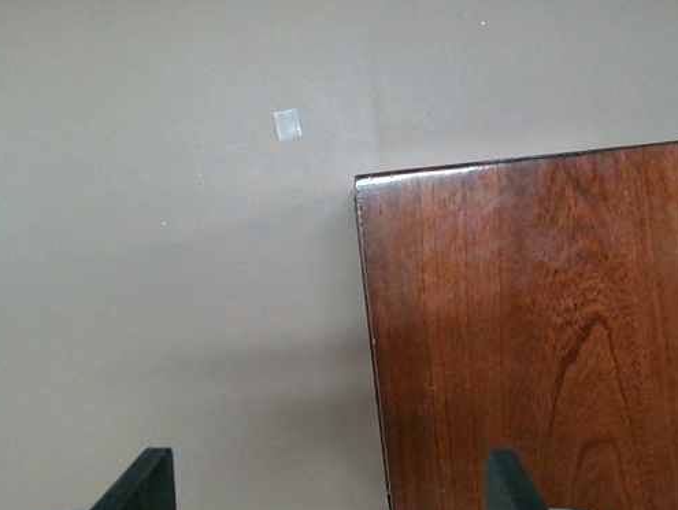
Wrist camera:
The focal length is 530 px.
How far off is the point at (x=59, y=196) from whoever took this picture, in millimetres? 565
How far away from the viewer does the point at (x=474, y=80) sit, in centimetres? 55.2
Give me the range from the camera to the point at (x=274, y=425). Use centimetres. 58.0
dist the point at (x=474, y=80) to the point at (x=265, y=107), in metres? 0.220
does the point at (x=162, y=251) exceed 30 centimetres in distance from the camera yes
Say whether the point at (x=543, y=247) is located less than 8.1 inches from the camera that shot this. no
